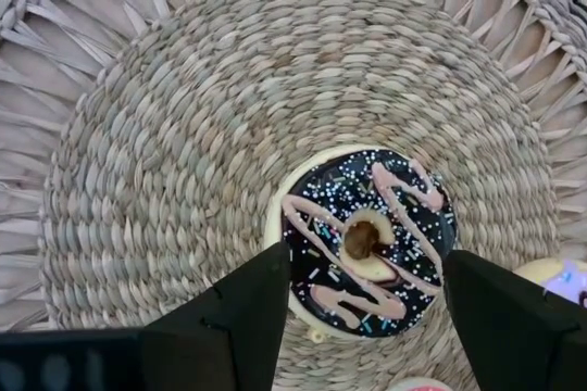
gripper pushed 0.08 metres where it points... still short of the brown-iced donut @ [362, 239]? no
